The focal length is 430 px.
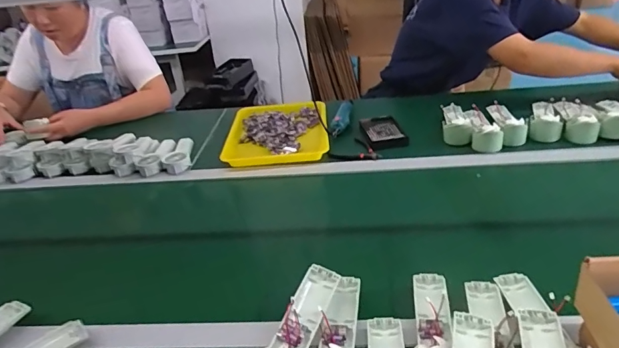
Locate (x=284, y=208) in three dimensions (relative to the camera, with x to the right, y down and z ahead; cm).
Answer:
(-5.5, 7.5, 93.3)

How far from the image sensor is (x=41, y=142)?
1.174m

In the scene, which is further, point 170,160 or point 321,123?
point 321,123

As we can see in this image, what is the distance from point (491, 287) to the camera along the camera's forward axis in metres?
0.556

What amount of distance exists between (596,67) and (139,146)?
1.119m

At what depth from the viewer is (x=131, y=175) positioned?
0.978 meters

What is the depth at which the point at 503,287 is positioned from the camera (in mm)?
565

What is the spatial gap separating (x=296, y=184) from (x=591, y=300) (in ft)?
1.946

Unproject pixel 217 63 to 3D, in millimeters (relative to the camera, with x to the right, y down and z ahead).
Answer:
(-474, -573, 2200)

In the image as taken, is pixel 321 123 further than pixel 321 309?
Yes

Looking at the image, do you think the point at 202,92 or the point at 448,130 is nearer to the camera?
the point at 448,130

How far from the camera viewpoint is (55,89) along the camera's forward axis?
1.379 meters

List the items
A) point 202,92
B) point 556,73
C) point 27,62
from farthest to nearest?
point 202,92
point 27,62
point 556,73

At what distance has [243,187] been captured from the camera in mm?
947

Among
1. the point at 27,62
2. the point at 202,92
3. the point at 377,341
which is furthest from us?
the point at 202,92

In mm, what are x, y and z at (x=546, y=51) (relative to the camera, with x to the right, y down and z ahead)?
(561, -291, 1008)

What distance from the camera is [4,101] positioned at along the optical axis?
4.704 ft

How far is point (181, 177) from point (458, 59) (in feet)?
2.520

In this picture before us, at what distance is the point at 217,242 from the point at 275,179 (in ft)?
0.761

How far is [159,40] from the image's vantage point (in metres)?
2.055

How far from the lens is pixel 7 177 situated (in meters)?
1.020

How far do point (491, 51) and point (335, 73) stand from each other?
1.230m

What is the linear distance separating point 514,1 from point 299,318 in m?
1.181
